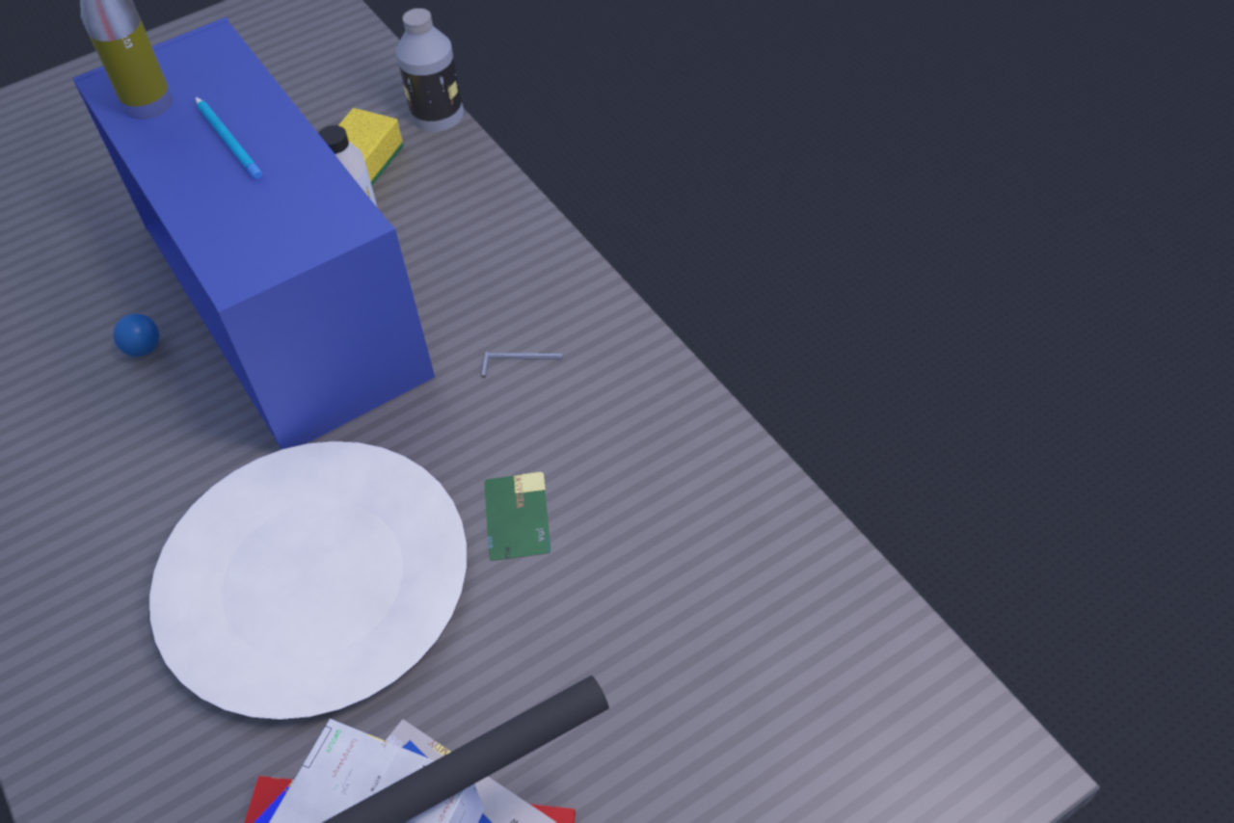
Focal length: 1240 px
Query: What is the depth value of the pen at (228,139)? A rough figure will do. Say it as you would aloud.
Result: Four feet.
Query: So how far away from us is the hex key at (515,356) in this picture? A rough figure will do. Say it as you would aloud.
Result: Four feet.
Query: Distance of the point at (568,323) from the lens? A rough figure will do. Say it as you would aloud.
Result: Four feet.
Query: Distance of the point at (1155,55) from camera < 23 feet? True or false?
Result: True.
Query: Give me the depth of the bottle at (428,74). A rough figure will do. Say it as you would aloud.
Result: Four feet.
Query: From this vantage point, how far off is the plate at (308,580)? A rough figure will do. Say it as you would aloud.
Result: Three feet.
